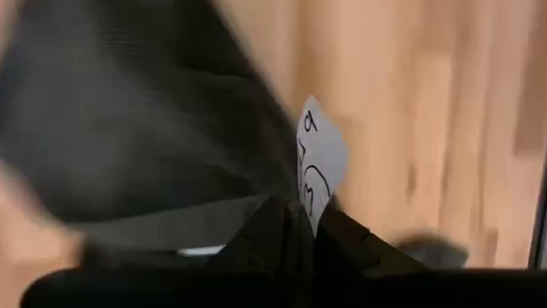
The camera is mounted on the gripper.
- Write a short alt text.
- Blurry wrist-camera view over a wooden surface
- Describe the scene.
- A blurry close view looks down on a light wooden surface with a plank pattern. A large dark, fabric-like item fills much of the left side, and dark gripper parts run along the bottom edge. Near the middle is a small white piece with black handwritten-looking marks.
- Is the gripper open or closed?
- It looks closed or nearly closed, with its dark tips meeting near the middle.
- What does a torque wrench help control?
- How tightly a bolt is turned
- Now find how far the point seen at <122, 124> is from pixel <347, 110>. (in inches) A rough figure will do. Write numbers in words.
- Eight inches
